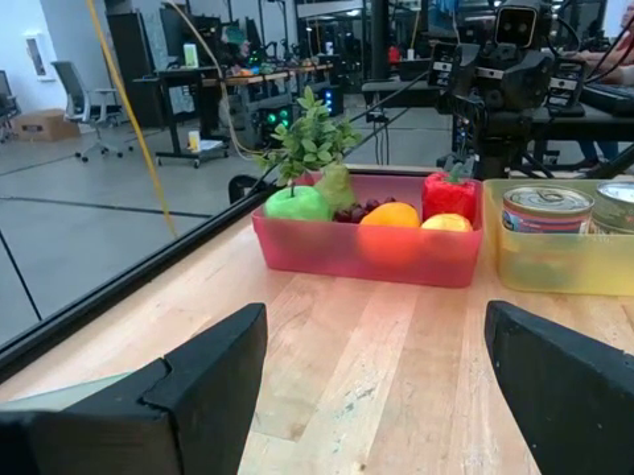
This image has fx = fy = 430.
Looking through the camera, the surface at (410, 81) is about 3.8 ft away.
Looking through the camera, the surface at (517, 310) is about 0.3 ft away.
Looking through the camera, the surface at (116, 244) is about 9.1 ft away.
Looking through the camera, the surface at (75, 267) is about 8.2 ft away.
